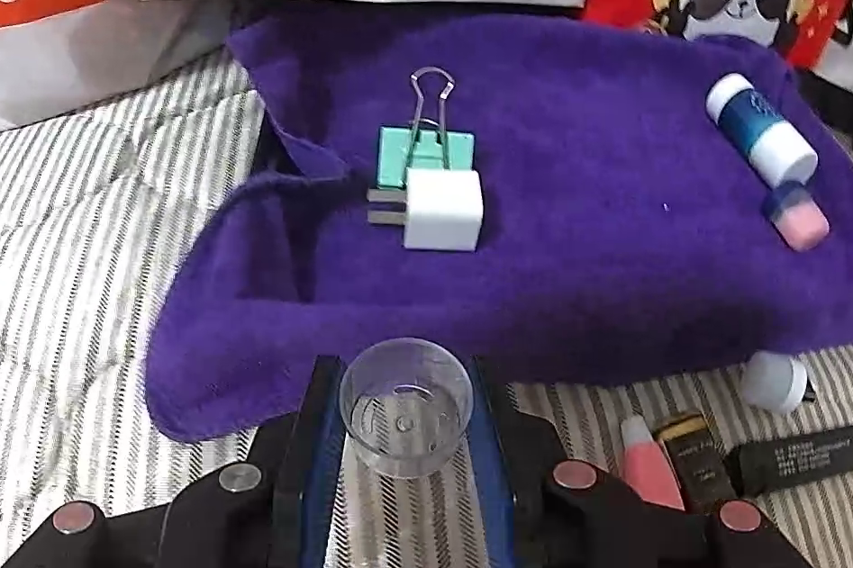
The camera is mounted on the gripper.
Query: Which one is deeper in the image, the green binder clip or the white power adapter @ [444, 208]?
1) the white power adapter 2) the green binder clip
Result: 2
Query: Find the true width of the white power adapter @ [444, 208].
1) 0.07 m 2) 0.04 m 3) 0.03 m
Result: 3
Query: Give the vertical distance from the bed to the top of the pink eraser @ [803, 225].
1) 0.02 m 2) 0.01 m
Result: 1
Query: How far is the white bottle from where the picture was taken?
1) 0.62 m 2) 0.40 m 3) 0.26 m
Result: 3
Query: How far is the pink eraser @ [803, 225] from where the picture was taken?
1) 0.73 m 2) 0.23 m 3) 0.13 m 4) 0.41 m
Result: 2
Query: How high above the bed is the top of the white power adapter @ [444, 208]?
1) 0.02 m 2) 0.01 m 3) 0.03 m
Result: 3
